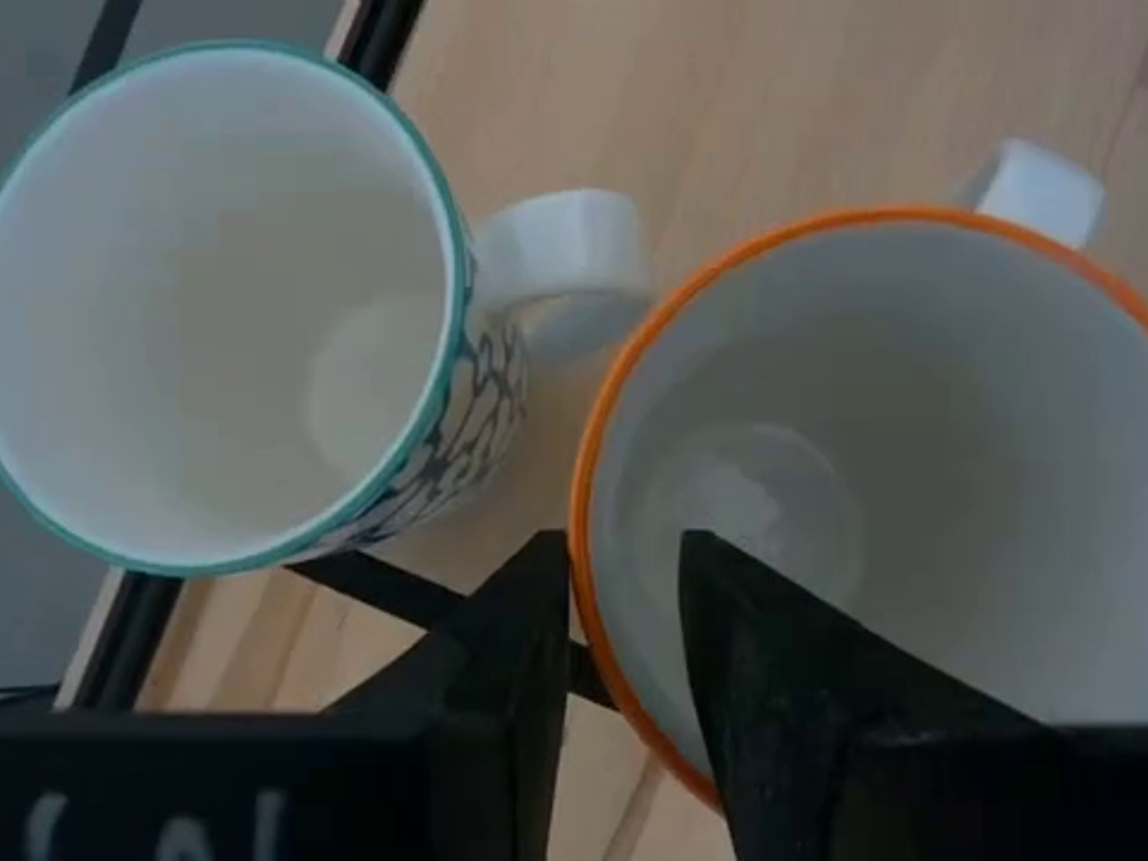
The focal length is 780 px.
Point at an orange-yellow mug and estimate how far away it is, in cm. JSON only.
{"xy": [936, 314], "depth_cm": 11.6}
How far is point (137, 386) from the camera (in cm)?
13.0
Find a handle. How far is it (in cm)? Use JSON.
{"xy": [558, 249], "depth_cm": 11.8}
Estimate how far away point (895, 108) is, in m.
0.207
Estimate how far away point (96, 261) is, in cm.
12.7
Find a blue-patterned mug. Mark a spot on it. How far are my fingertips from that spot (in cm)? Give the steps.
Where the fingertips would meet: pixel (639, 574), depth: about 11.0 cm
Blue-patterned mug: pixel (240, 192), depth: about 13.1 cm
Ahead = object depth - fingertip depth = 13.1 - 11.0 = 2.1 cm
Right of the fingertips: about -6.6 cm
Down from the fingertips: about -6.1 cm
Total distance = sqrt(ahead^2 + right^2 + down^2) = sqrt(2.1^2 + (-6.6)^2 + (-6.1)^2) = 9.2 cm
